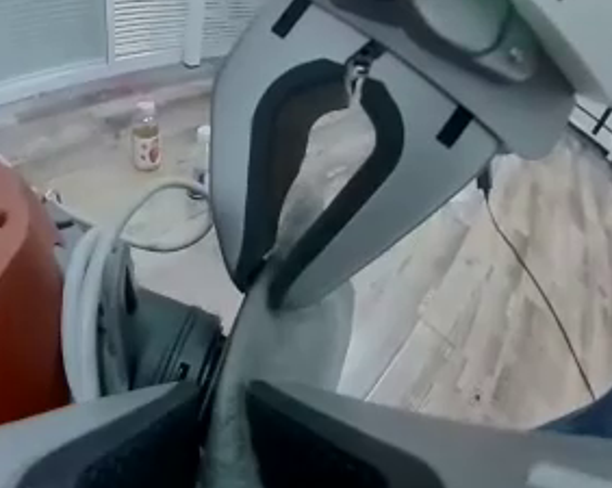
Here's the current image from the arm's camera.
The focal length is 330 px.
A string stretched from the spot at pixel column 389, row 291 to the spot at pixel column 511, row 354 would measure 34 cm.
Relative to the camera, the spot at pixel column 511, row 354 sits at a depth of 73 cm.
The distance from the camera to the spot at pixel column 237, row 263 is 13 cm.
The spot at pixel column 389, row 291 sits 73 cm from the camera.
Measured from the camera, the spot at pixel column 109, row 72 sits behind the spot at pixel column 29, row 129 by 31 cm.
